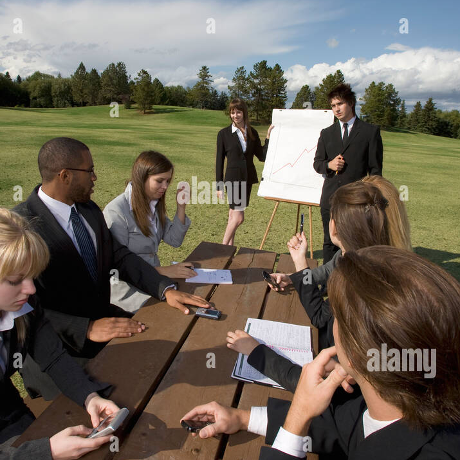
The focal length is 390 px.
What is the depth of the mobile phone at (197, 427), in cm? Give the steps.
Edge pixels: (180, 422), (210, 424)
True span across the view: about 13.1 cm
Apparent span = sqrt((210 - 180)^2 + (424 - 422)^2) = 30 px
Depth = focal length * true span / apparent span = 390 * 13.1 / 30 = 170.3 cm
